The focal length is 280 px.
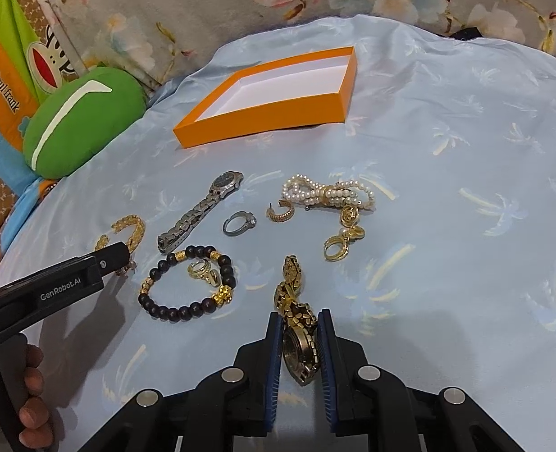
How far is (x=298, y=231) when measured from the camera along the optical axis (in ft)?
0.56

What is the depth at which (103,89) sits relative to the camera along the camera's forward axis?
527 millimetres

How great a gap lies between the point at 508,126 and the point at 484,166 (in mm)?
96

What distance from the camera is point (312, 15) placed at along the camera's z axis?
42.9cm

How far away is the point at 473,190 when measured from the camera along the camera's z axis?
153mm

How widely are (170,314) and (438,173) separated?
0.653 feet

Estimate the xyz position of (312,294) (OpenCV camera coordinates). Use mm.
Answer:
(17, 35, 136)

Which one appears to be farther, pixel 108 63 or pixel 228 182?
pixel 108 63

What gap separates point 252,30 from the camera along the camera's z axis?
48.1 centimetres

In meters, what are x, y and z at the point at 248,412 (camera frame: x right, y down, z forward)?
(-0.008, 0.047, 0.060)

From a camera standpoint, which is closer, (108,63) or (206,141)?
(206,141)

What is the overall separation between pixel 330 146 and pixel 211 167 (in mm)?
116

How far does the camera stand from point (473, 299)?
0.344 ft

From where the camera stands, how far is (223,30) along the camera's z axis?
0.48 metres

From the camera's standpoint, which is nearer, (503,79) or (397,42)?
(503,79)

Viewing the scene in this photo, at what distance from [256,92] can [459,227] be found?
1.199ft

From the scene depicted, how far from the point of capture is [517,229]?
12.1 cm

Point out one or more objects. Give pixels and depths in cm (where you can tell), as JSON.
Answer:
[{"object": "black bead bracelet", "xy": [186, 282]}, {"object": "gold watch", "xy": [299, 347], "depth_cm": 10.4}]
